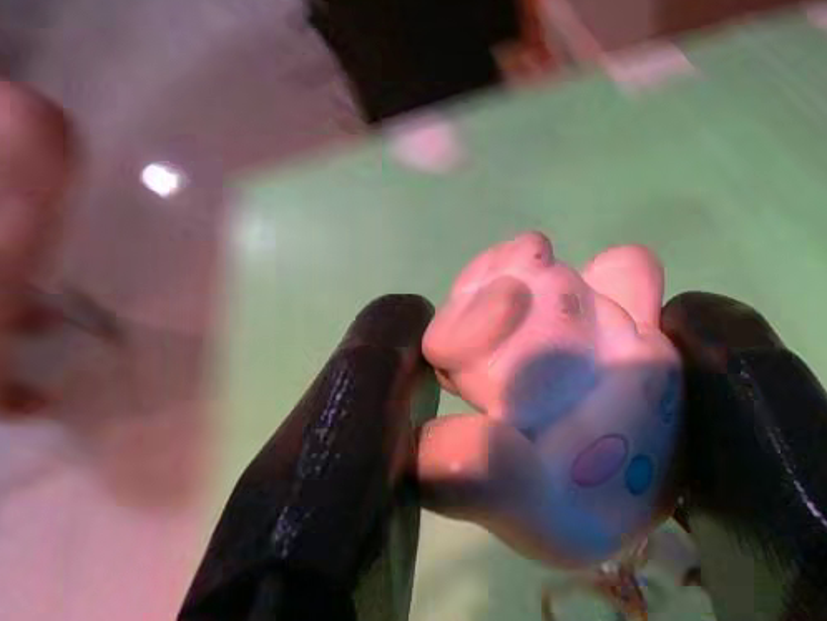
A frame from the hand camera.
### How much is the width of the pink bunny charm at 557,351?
1.0 inches

